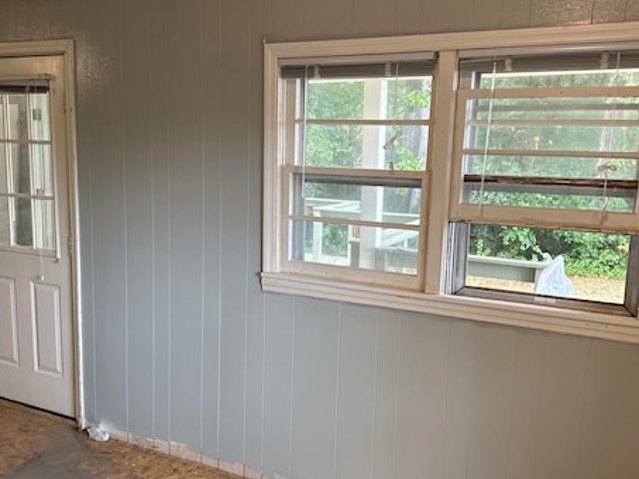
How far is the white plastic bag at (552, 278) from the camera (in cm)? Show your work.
Opposite edges: (547, 253), (547, 296)
Real size ≈ 16.7 cm
Size in pixels = 296 − 253 = 43 px
Focal length ≈ 610 px
Depth = focal length × real size ÷ size in pixels = 610 × 16.7 ÷ 43 = 236.9 cm
